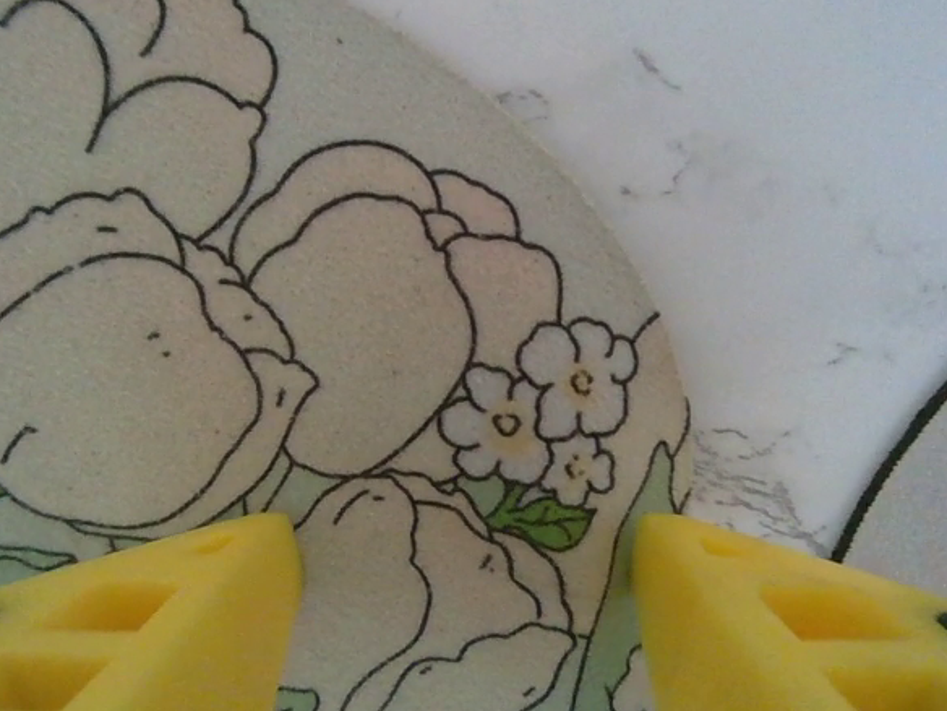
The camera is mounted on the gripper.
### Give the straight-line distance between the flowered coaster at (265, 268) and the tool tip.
4.9cm.

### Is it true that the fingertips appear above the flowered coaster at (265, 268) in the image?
No.

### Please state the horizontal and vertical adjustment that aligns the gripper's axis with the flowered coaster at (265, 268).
2.6cm to the left; 4.0cm up.

